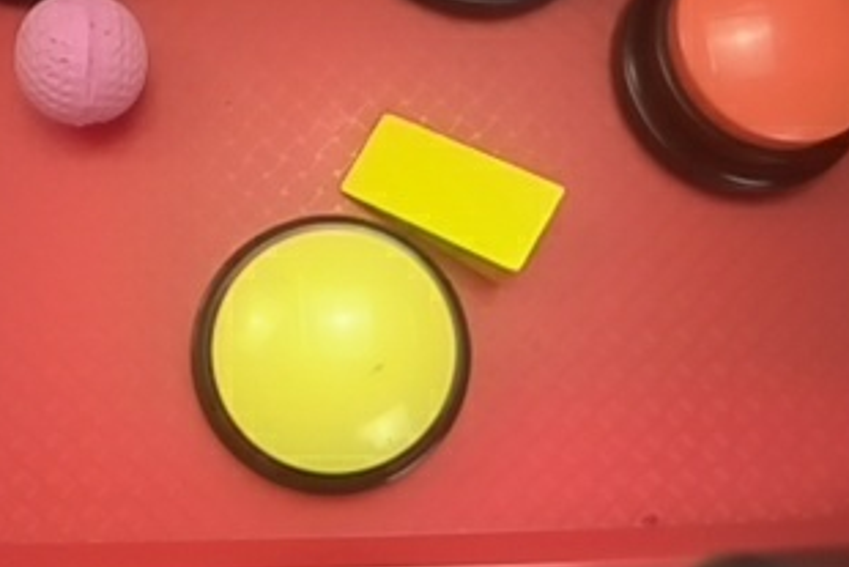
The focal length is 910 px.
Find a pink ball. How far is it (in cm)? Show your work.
Pixel: (83, 56)
Endpoints: (15, 58), (146, 58)
Apparent size = 146 − 15 = 131 px
Physical size ≈ 4.0 cm
Distance from the camera = focal length × physical size / apparent size = 910 × 4.0 / 131 = 27.8 cm
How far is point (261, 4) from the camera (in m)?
0.30
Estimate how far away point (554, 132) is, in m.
0.30
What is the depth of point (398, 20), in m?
0.30
